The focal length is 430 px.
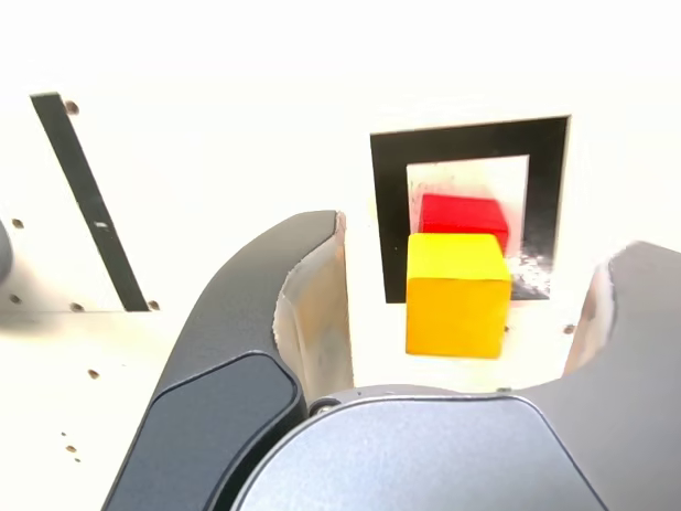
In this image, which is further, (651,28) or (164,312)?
(164,312)

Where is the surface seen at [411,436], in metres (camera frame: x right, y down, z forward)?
(0.009, 0.023, 0.055)

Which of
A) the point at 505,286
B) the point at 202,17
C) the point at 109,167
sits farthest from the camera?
the point at 109,167

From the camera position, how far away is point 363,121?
0.223 meters

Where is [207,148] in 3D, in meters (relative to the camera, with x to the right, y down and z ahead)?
(-0.075, -0.060, 0.242)

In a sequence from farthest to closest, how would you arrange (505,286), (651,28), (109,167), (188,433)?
(109,167) → (651,28) → (505,286) → (188,433)

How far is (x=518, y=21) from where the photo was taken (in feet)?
0.629

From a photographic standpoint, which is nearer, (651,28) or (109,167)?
(651,28)

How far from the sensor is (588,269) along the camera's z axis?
0.243 m

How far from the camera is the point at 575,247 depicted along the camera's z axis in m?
0.238

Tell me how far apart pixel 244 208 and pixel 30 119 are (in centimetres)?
13.5

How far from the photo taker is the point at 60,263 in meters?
0.299

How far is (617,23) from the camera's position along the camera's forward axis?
0.187m

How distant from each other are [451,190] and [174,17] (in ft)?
0.546

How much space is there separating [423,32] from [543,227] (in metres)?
0.120

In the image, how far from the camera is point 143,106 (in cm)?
23.6

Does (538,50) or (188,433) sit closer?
(188,433)

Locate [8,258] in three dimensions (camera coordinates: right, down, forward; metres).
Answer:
(-0.234, 0.002, 0.300)

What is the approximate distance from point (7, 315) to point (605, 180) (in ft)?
1.382

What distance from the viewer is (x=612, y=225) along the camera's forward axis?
22.9 centimetres

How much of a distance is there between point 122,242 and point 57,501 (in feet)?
1.195

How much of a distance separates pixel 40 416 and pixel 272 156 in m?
0.347

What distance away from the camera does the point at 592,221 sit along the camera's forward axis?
230mm
